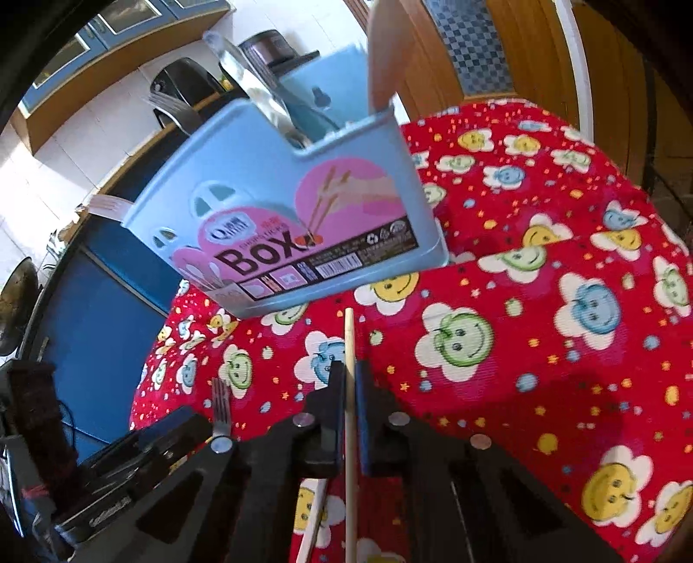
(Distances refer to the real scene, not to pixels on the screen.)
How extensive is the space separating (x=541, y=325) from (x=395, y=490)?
0.336ft

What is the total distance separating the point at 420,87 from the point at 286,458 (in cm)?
134.2

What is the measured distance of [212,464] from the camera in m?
0.058

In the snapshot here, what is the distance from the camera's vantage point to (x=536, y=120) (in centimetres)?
18.4

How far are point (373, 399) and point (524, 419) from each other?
2.68 inches

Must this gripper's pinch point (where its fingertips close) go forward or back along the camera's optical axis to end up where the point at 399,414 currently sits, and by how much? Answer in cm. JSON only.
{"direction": "back", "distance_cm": 4.6}

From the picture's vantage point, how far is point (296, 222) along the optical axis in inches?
5.08

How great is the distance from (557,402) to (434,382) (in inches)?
2.42

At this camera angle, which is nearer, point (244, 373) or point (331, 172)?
point (331, 172)

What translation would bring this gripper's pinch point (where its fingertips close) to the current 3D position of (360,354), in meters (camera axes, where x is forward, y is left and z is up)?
(0.015, -0.006, 0.007)

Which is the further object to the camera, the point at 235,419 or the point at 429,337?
the point at 235,419

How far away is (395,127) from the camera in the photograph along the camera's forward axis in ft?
0.320

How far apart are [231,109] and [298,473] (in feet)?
0.436

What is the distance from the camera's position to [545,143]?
0.167 metres

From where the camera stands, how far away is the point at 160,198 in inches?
4.49

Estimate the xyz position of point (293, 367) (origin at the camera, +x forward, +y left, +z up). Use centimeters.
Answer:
(15.9, 3.4, -4.1)

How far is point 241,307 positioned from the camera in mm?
204

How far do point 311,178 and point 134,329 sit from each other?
24.10 inches

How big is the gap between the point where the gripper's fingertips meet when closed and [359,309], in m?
0.042

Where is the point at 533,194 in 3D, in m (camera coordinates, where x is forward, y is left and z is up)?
(0.152, -0.140, 0.081)

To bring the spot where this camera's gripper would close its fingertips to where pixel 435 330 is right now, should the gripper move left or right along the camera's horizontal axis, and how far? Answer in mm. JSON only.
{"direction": "right", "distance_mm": 43}

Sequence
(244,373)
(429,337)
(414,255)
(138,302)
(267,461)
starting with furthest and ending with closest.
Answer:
(138,302), (244,373), (414,255), (429,337), (267,461)

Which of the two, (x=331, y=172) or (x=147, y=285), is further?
(x=147, y=285)

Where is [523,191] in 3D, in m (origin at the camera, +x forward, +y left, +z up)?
(0.159, -0.136, 0.084)

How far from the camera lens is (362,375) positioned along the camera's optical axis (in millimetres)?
111

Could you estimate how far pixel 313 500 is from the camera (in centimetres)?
10.7

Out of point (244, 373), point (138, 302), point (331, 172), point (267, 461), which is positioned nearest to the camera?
point (267, 461)
